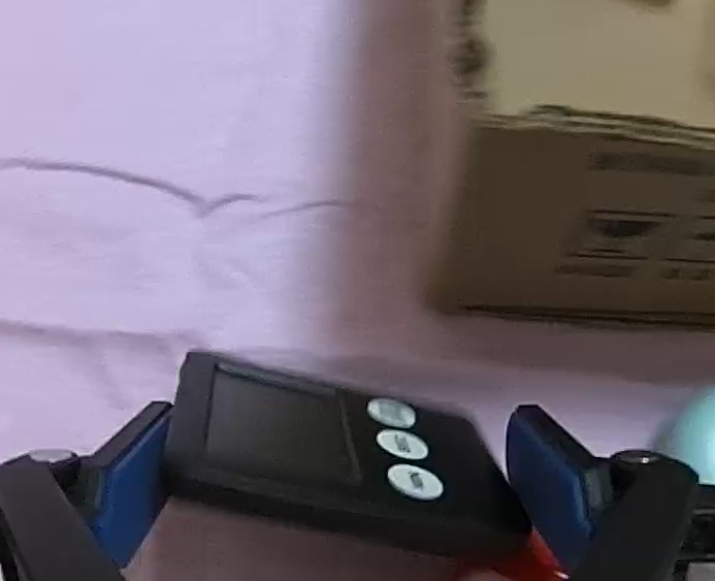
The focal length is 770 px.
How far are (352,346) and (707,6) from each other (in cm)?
18.0

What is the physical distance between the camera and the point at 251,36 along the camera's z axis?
0.785 ft

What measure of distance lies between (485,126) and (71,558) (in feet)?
0.317

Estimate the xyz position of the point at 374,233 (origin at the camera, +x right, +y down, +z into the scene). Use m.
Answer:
(0.004, -0.015, 0.208)

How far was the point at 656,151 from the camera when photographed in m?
0.135

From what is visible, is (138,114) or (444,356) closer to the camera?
(444,356)

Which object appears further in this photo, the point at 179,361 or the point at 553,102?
the point at 553,102

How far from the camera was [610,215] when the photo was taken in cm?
15.5

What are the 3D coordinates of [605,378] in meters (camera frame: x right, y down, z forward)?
(0.064, 0.023, 0.193)

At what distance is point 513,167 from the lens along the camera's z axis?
5.56 inches

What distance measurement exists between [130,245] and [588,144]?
0.124 metres

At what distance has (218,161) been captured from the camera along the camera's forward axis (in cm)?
21.6

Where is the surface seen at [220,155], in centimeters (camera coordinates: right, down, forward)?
(-3.9, -3.9, 21.7)

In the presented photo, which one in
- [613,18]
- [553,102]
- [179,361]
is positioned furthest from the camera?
[613,18]

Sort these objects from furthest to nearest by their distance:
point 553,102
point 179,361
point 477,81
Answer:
point 553,102
point 179,361
point 477,81

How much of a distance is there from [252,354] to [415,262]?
5.0 cm

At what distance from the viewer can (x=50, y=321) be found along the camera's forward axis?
0.618 ft

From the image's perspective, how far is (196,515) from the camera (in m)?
0.170

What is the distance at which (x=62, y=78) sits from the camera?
227 millimetres

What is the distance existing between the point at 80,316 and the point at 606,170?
0.432 ft

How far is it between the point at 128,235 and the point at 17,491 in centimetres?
12.1

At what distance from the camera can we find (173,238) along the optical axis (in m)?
0.203

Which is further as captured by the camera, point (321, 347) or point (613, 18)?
point (613, 18)
